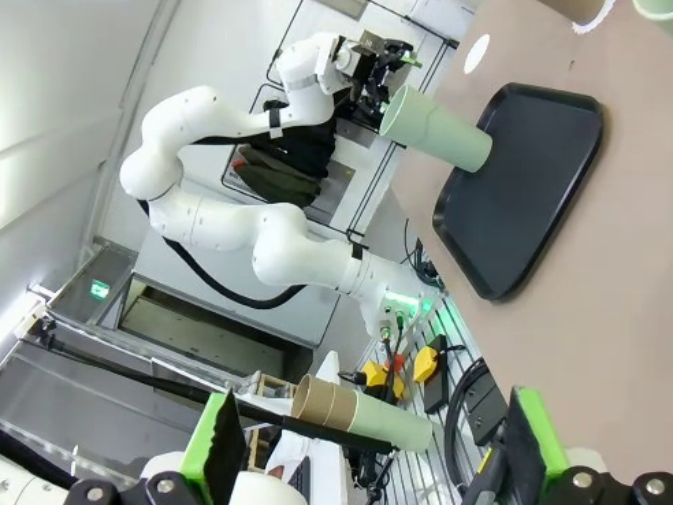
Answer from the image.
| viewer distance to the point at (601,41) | 51.3 centimeters |
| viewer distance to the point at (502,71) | 78.5 centimeters |
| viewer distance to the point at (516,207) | 58.0 centimeters |
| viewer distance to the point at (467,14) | 384.2 centimeters |
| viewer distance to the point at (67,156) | 330.9 centimeters |
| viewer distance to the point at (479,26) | 101.0 centimeters |
